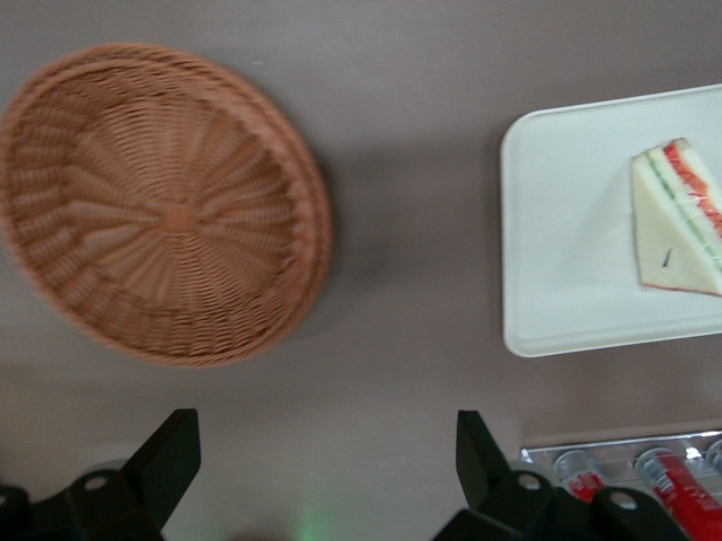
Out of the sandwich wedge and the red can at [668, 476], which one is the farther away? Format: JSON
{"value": "red can"}
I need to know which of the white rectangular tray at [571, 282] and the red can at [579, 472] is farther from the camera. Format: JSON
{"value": "red can"}
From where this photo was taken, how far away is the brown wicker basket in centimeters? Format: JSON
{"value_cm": 41.2}
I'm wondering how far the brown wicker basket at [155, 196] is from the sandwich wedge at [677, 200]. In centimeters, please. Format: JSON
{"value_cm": 48.4}
